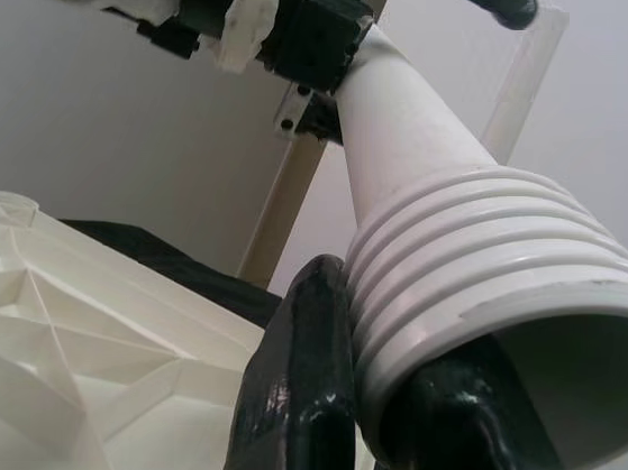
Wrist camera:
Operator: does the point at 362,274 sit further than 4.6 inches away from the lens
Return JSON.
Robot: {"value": false}
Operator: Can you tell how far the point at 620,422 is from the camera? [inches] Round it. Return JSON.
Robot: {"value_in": 3}
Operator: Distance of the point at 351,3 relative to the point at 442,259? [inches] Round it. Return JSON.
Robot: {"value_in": 6}
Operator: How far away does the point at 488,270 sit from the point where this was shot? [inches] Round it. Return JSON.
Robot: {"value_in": 2}
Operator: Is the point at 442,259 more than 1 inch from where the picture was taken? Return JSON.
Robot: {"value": true}
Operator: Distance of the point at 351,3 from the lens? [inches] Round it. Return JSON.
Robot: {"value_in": 7}
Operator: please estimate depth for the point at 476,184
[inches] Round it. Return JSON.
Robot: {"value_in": 3}
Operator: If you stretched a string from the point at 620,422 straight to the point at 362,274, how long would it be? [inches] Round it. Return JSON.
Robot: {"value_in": 2}
